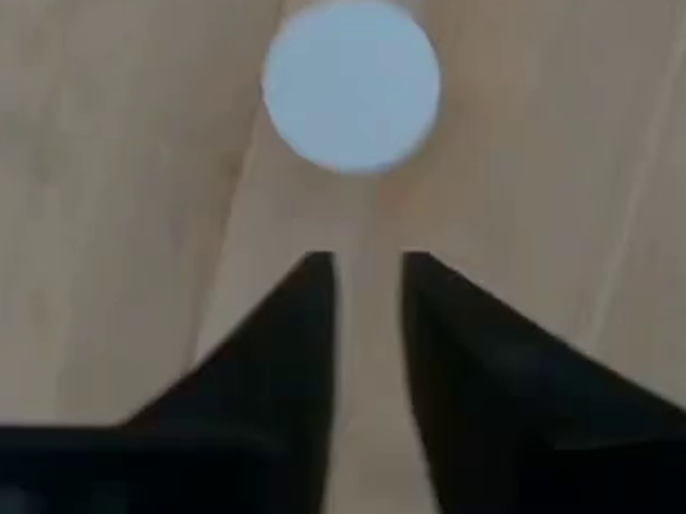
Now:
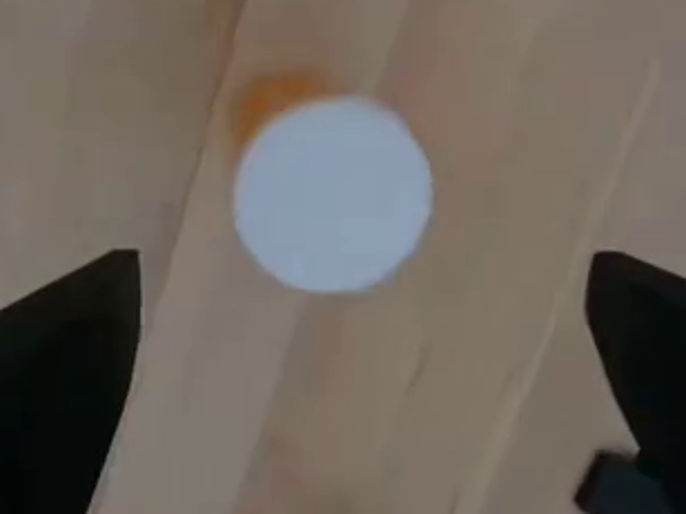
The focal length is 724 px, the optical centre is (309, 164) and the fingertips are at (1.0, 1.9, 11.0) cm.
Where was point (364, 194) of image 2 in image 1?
[380, 76]
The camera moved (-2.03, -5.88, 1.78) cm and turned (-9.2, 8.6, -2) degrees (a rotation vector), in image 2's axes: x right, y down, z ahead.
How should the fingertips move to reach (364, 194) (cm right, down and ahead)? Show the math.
Same point in image 1: (380, 76)
Lens distortion: small
Corrected for the turn = (380, 76) rotated by (9.2, -8.6, 2) degrees = (277, -44)
Parallax in y = -44 − 194 = -238 px
Pixels from centre = -44 − 164 = -208 px
Depth = (focal length × move down − pixels from centre × move ahead) ÷ parallax = (724 × (-5.88) − (-208) × 1.78) ÷ (-238) = (-4257.12 − (-370.24)) ÷ (-238) = -3886.88 ÷ (-238) = 16.3 cm
Right of the camera = (x − centre x) × depth ÷ focal length = (364 − 309) × 16.3 ÷ 724 = 1.2 cm
Down from the camera = (y − centre y) × depth ÷ focal length = (194 − 164) × 16.3 ÷ 724 = 0.7 cm
From the fingertips = (right, down, depth) − fingertips = (1.2, 0.7, 16.3) − (1.0, 1.9, 11.0) = (0.2, -1.2, 5.3) cm
Would the fingertips close on that exact spot? no
